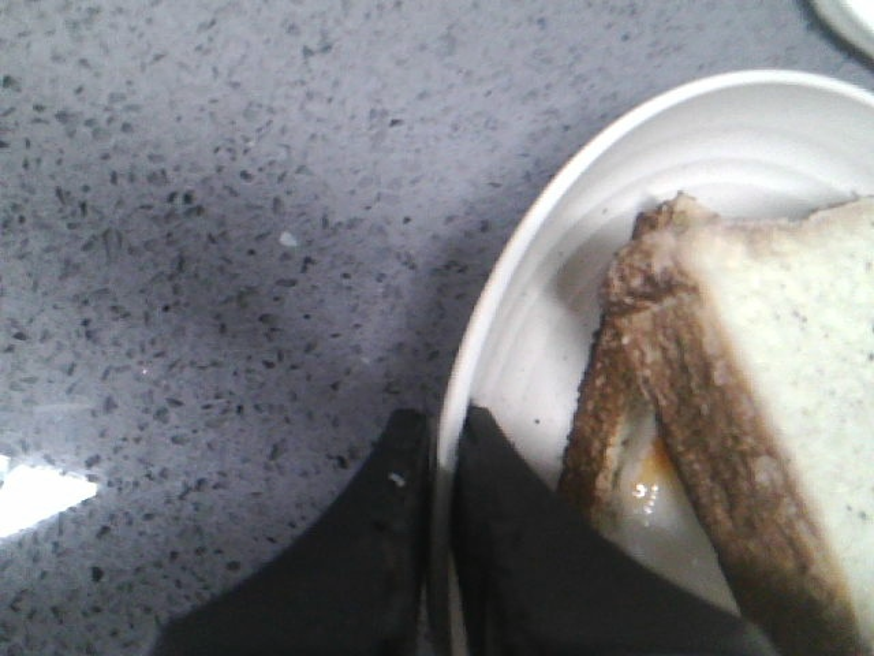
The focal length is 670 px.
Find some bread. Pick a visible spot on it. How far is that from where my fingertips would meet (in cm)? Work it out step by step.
Where the fingertips would meet: at (435, 491), depth ≈ 11.6 cm
Bread: at (742, 324), depth ≈ 11.1 cm
Ahead = object depth − fingertip depth = 11.1 − 11.6 = -0.5 cm
Right of the fingertips ≈ 5.0 cm
Down from the fingertips ≈ -2.9 cm
Total distance = √(ahead² + right² + down²) = √((-0.5)² + 5.0² + (-2.9)²) = 5.8 cm
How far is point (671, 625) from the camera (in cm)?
5.5
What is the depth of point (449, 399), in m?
0.10
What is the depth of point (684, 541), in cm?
12.8
